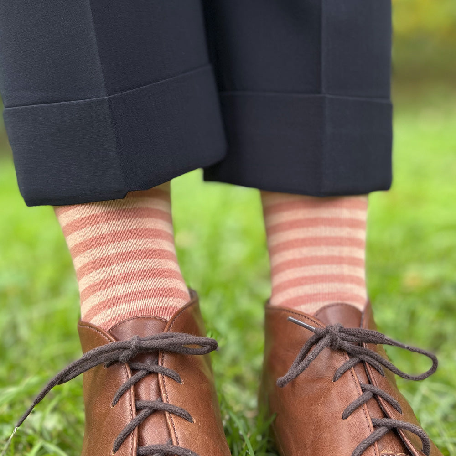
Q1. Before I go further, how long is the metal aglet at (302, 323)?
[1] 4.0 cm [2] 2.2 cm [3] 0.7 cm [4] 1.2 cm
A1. 2

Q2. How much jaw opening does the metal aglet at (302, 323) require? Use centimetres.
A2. 0.3 cm

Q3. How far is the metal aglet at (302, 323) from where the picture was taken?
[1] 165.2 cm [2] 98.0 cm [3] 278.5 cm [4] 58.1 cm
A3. 4

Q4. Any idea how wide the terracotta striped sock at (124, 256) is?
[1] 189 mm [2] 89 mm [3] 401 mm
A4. 2

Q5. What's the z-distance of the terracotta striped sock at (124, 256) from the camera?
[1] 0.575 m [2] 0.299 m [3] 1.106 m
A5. 1

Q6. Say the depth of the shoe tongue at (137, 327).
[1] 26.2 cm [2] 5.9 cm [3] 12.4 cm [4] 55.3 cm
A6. 4

